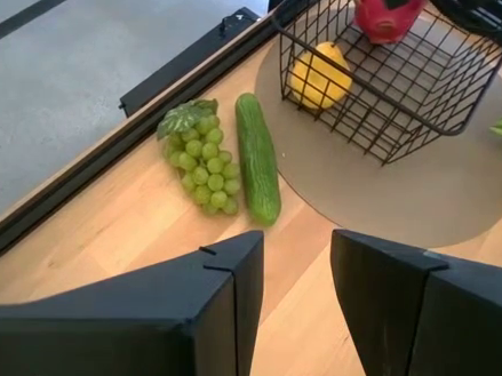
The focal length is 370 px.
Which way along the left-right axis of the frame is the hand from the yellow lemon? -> left
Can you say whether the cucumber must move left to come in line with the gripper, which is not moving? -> no
